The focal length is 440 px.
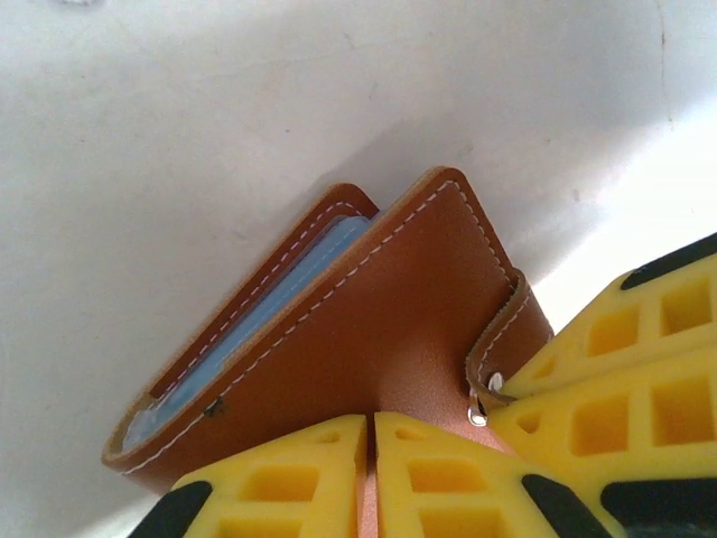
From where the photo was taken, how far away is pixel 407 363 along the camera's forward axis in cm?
9.1

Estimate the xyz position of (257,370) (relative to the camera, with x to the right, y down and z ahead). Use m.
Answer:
(-0.018, 0.018, 0.076)

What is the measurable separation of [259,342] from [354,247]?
2.4 cm

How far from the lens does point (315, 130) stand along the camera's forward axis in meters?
0.090

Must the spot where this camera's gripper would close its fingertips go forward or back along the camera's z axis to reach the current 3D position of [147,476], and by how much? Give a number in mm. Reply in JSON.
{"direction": "back", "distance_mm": 19}

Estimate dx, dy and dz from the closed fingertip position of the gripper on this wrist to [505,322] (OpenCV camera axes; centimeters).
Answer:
(3.1, -2.3, 0.5)

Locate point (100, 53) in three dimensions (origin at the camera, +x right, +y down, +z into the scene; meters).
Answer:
(-0.043, -0.035, 0.072)

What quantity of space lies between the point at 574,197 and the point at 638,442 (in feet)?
0.263

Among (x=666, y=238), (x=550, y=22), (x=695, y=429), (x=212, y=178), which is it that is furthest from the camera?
(x=666, y=238)

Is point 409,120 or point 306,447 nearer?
point 306,447

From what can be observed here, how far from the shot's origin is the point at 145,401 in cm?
8.4

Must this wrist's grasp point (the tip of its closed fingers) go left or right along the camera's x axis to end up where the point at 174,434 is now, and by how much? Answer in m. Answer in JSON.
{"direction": "left", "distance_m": 0.032}

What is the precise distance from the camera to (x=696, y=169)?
0.145 m

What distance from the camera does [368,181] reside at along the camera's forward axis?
0.317ft

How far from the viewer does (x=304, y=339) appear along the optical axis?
8.0 centimetres

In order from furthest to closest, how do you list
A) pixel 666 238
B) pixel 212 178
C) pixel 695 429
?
pixel 666 238 → pixel 212 178 → pixel 695 429

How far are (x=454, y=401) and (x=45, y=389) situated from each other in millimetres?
81

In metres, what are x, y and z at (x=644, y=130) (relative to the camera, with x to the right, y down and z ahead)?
(0.086, -0.041, 0.131)

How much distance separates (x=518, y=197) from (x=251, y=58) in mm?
73

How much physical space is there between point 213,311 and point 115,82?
0.044 meters

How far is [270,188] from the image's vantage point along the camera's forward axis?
0.088 meters

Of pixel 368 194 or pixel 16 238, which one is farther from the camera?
pixel 368 194

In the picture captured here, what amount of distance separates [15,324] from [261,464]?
0.049 meters

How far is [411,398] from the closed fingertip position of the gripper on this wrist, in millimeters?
12

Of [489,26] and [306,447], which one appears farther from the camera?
[489,26]

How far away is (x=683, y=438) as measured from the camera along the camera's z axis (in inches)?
2.48

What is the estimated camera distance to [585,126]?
0.120m
